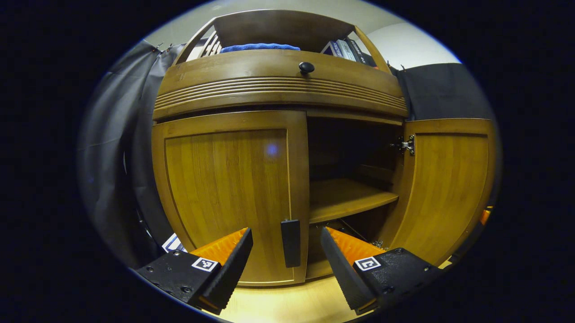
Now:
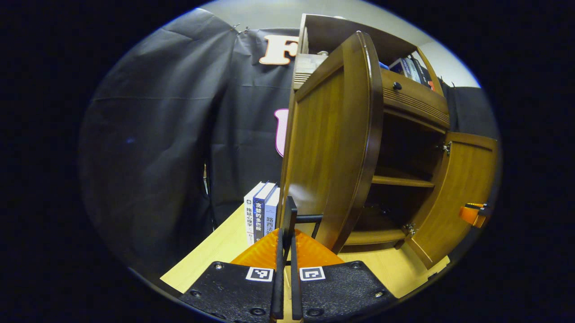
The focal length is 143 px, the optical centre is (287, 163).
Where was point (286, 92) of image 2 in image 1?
hidden
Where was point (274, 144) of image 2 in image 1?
hidden
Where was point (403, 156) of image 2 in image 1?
[349, 163]
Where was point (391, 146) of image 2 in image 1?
[330, 153]
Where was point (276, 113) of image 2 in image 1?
hidden
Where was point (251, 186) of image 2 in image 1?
hidden
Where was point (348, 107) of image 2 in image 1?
moved
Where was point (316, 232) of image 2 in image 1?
moved
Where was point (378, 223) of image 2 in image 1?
hidden
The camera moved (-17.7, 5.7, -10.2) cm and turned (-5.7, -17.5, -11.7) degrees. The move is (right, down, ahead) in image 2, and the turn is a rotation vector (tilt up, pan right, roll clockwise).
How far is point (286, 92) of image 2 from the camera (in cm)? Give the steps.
In image 1: hidden, so can't triangulate
Depth ~ 69.3 cm
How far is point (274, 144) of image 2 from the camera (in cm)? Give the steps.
In image 1: hidden, so can't triangulate
Depth ~ 76.6 cm
